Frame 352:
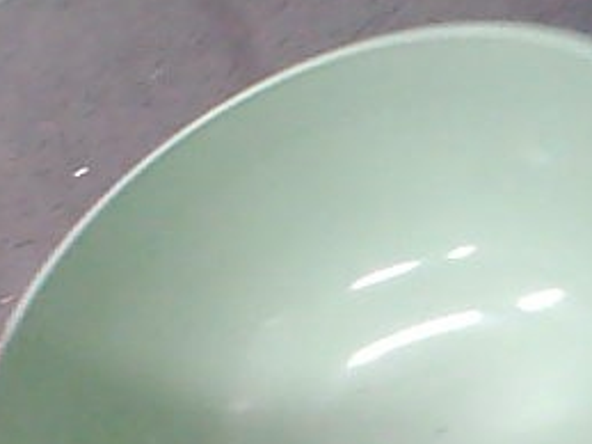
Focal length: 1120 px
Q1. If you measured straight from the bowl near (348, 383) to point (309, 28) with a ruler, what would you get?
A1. Roughly 25.5 centimetres.

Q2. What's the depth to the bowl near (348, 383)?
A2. Roughly 36.0 centimetres.

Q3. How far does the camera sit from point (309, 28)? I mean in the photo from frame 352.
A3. Roughly 56.8 centimetres.

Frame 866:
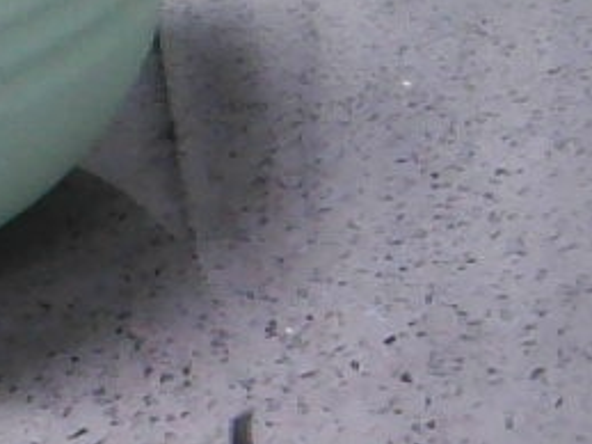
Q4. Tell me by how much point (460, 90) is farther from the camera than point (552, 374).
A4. Roughly 9.7 centimetres.

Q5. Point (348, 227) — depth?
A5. Roughly 25.7 centimetres.

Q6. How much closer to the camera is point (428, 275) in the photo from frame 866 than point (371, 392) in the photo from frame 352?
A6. 11.8 centimetres.

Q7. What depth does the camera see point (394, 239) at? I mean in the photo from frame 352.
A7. Roughly 36.1 centimetres.

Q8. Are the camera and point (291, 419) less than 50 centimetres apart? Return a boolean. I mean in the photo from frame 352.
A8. True

